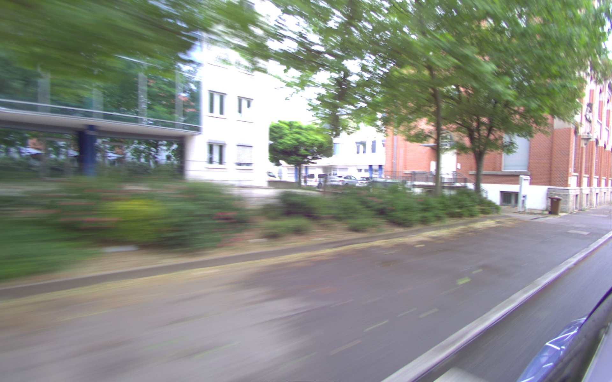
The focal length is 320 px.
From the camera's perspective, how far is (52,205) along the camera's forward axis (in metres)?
4.61

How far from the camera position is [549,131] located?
15.1 meters

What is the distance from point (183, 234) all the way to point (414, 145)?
22.7 meters

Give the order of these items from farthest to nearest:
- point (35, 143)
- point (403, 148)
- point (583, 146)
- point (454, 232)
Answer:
point (403, 148) > point (583, 146) > point (35, 143) > point (454, 232)

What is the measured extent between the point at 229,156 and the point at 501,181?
17.8 m

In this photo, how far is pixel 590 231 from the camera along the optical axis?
10.7 meters

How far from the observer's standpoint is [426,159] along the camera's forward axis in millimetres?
23887

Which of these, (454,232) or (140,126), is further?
(140,126)

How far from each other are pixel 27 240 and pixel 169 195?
195 cm

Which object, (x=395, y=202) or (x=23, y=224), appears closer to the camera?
(x=23, y=224)

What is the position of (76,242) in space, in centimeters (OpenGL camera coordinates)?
(-320, -75, -450)

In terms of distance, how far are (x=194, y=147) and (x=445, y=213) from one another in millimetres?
15277

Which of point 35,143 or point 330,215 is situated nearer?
point 330,215

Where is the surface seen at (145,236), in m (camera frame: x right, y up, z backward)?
(-2.39, -0.73, -4.84)

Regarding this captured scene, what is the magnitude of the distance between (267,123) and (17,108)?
1680 centimetres

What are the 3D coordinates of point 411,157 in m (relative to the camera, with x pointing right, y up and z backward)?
(8.65, 2.27, -24.85)

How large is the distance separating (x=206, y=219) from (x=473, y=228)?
27.8 feet

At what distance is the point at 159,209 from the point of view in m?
4.97

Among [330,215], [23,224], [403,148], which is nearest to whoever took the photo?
[23,224]

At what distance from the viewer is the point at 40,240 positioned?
406cm

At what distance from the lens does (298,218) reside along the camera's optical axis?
7.16 meters

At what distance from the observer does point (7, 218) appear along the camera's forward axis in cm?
429

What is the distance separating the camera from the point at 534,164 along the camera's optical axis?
18722 mm
